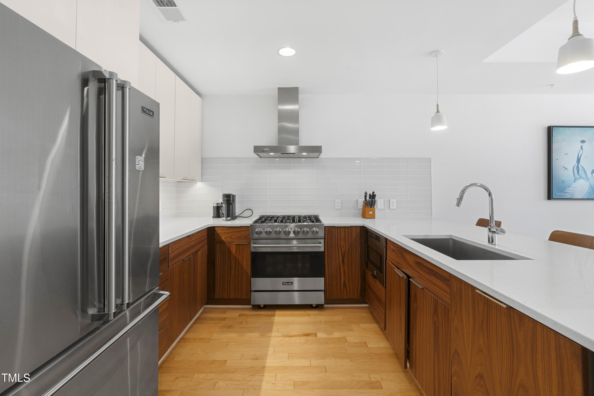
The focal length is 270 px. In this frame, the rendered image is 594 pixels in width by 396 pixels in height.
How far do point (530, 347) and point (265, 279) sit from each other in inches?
86.4

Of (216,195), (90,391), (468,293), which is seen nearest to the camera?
(90,391)

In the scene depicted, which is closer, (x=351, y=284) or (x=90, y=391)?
(x=90, y=391)

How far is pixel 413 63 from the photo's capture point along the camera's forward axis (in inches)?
97.1

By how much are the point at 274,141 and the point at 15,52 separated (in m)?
2.74

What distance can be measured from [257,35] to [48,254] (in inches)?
76.1

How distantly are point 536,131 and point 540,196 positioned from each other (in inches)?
30.8

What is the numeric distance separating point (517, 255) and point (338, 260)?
5.20 ft

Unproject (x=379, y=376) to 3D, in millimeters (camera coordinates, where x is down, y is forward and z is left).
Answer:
(1136, 1709, -526)

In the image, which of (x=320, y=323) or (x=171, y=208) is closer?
(x=320, y=323)

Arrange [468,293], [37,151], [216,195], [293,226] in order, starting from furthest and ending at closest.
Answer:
[216,195], [293,226], [468,293], [37,151]

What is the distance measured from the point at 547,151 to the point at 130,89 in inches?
168

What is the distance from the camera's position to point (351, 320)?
245 centimetres

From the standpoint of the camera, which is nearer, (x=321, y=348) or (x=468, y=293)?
(x=468, y=293)

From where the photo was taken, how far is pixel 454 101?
330cm

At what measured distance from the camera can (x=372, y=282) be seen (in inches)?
95.5

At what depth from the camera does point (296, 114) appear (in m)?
3.14

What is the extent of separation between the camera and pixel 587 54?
131 cm

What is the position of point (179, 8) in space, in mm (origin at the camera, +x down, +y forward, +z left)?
(-1207, 1710, 749)

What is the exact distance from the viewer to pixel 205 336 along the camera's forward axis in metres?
2.18

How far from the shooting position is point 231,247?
269 cm

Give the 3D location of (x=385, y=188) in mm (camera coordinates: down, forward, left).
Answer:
(-114, 3312, -1089)

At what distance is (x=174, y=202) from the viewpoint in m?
3.20
